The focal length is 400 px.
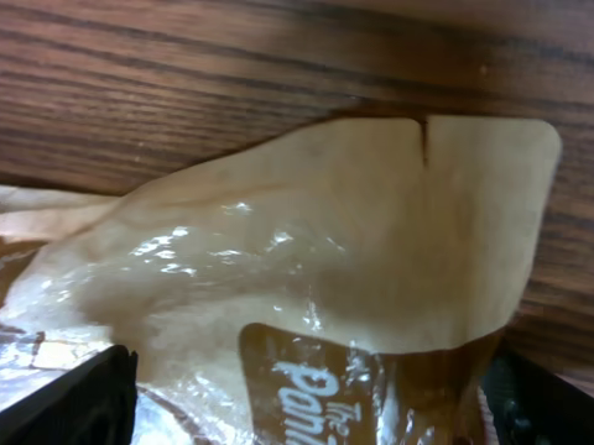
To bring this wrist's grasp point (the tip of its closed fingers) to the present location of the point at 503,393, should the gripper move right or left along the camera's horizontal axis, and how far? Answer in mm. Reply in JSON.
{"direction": "right", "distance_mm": 40}

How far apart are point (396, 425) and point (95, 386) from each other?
0.070 m

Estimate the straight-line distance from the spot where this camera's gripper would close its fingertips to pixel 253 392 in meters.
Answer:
0.025

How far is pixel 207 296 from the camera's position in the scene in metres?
0.101

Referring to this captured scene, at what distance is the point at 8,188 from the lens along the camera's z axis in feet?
0.389

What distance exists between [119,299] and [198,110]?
5.3 cm

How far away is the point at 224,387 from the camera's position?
0.110 meters

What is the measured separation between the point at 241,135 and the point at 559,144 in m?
0.066

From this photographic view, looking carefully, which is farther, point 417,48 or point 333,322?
point 333,322

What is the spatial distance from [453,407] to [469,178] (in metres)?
0.057

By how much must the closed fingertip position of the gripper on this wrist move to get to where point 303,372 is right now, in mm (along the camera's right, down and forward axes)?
(-4, 4, 8)

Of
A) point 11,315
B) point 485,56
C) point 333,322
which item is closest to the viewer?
point 485,56

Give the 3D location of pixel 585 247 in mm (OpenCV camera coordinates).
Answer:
(59, 5, 78)

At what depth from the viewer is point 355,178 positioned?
85 millimetres

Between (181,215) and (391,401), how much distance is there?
0.068 meters

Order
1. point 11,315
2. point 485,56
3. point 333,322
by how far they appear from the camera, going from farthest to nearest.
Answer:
point 11,315
point 333,322
point 485,56

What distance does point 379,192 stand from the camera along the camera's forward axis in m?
0.084

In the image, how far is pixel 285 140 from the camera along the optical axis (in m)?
0.089

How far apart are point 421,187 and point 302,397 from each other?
0.206 ft

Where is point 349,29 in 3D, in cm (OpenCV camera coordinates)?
(1.0, -3.8, 7.7)

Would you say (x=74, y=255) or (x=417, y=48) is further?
(x=74, y=255)

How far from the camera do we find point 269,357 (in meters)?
0.104

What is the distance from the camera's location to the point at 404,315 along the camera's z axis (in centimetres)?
9.0

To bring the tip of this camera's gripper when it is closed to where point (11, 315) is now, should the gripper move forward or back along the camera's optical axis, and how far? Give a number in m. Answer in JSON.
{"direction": "forward", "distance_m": 0.022}

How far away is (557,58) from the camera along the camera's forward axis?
0.224 feet

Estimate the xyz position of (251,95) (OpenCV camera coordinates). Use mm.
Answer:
(-10, -28, 88)

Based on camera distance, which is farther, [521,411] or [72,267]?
[72,267]
